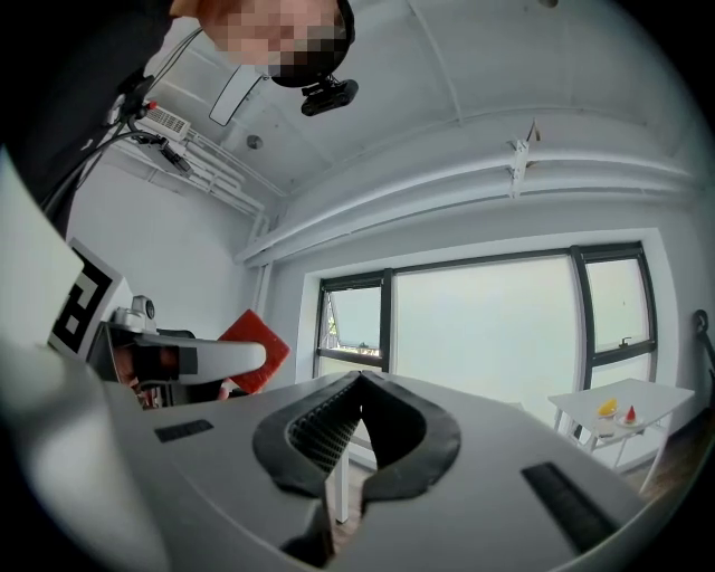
Q1. Report the depth value at the surface at (460, 332). [metres] No need to be exact. Answer in a sentence.
A1. The camera depth at the surface at (460, 332) is 1.2 m.

Q2. Does the gap between the lens and the meat at (274, 350) exceed 0.19 m?
A2. no

Q3. How far is the surface at (297, 186) from where the picture was taken in metres? No need to be exact. Answer in a sentence.
A3. Relative to the camera, the surface at (297, 186) sits at a depth of 2.3 m.

